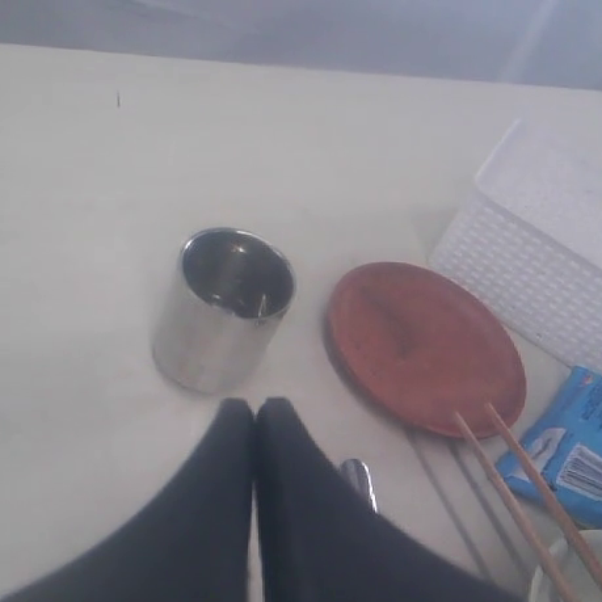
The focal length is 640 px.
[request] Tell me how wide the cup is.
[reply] 6.0 cm
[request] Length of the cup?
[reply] 9.7 cm
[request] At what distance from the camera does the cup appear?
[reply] 38.0 cm
